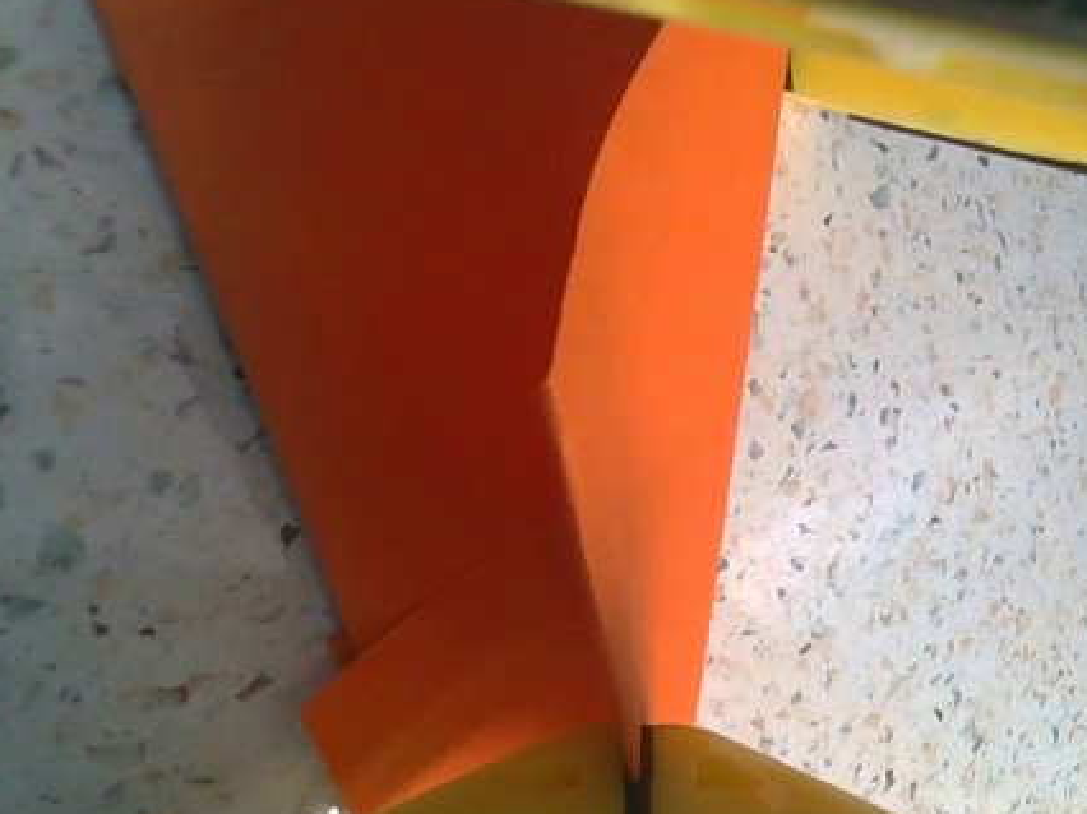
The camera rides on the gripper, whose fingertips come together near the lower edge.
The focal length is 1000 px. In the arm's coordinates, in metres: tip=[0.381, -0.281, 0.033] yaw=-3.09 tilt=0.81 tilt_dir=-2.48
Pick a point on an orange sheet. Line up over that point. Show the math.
Orange sheet: at (381, 136)
Going straight down, the gripper lands at: (566, 743)
Offset right in the picture ≈ -0.018 m
Offset up in the picture ≈ 0.060 m
Picture right, in the arm's axes = (cos(yaw), sin(yaw)) = (cos(-3.09), sin(-3.09)) = (-0.999, -0.052)
Picture up, in the arm's axes = (-sin(yaw), cos(yaw)) = (0.052, -0.999)
Move = offset right × picture right + offset up × picture up = -0.018 × (-0.999, -0.052) + 0.060 × (0.052, -0.999) = (0.021, -0.059) m
Goal = tip + move = (0.381, -0.281) + (0.021, -0.059) = (0.402, -0.340) m
Length of the move = √(0.021² + (-0.059)²) = 0.063 m
Lined up to begin with (within 0.02 m)? 0.063 ≥ 0.02, so no
